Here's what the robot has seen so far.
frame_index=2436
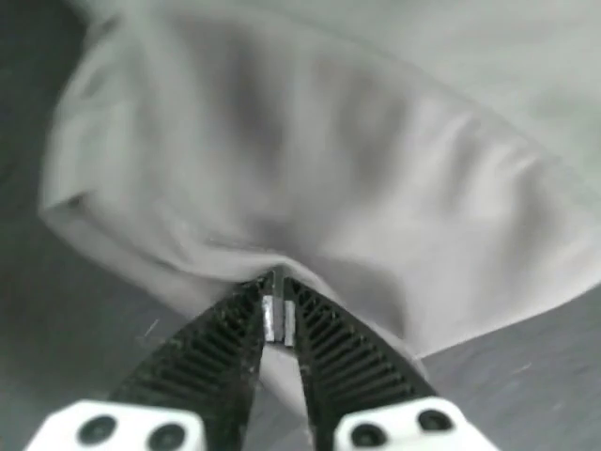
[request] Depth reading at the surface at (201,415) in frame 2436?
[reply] about 7.9 centimeters
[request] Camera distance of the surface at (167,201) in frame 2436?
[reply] about 12.7 centimeters
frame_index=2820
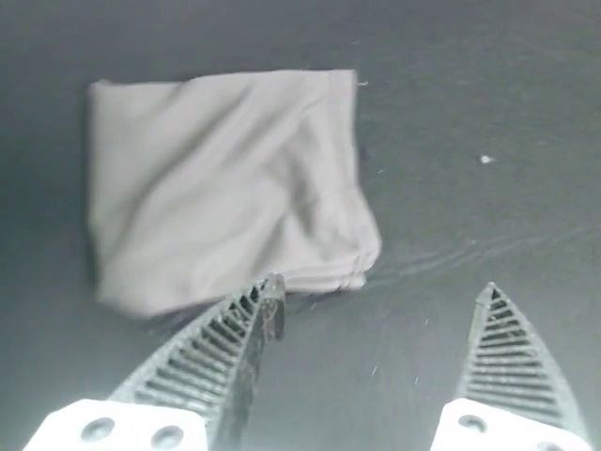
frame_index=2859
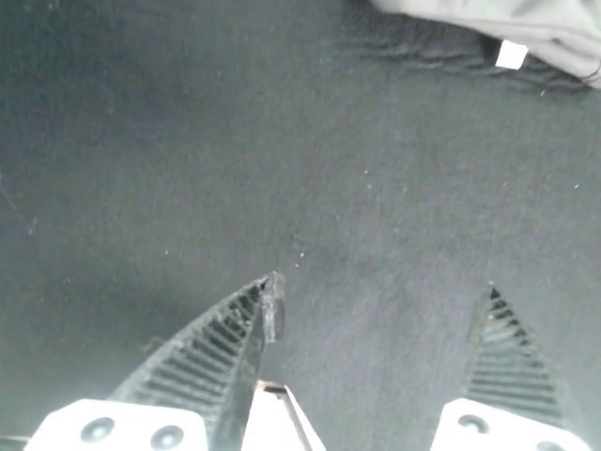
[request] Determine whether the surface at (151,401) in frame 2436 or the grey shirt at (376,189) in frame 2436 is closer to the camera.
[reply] the surface at (151,401) in frame 2436
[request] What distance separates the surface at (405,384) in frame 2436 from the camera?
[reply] about 8.7 centimeters
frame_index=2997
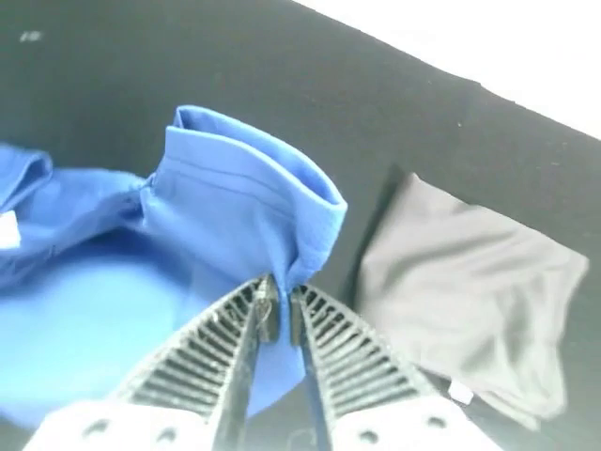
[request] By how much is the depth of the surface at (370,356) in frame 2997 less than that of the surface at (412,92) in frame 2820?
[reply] 25.2 centimeters
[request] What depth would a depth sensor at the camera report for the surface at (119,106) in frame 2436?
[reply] about 11.7 centimeters
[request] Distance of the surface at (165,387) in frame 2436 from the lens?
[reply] about 8.5 centimeters
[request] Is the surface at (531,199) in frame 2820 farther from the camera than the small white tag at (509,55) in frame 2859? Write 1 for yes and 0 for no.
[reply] 1
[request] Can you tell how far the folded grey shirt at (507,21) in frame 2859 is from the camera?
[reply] about 22.8 centimeters
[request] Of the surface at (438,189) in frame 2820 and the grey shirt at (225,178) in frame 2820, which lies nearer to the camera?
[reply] the grey shirt at (225,178) in frame 2820
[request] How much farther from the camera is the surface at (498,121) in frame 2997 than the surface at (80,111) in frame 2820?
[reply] 12.1 centimeters
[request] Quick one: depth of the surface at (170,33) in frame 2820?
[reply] about 32.7 centimeters
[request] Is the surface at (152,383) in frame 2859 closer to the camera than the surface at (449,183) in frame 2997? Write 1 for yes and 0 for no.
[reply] 1
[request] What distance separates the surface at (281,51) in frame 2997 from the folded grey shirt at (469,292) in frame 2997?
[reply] about 28.4 centimeters
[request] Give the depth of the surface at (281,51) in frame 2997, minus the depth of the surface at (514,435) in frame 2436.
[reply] 24.8 centimeters
